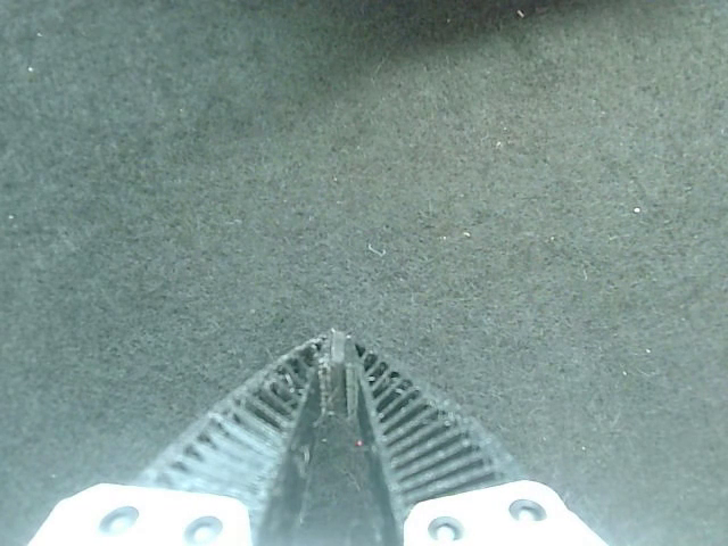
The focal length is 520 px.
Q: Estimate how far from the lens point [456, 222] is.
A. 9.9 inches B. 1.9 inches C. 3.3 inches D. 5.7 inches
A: D
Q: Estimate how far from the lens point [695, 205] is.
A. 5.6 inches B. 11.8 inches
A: A
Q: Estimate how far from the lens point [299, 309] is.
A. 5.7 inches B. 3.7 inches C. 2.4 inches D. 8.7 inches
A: A
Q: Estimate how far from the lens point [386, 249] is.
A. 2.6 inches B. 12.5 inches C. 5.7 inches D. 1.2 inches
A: C
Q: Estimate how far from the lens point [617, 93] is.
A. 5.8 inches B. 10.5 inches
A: A
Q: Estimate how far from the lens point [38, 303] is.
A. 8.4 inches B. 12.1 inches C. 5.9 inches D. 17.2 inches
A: C
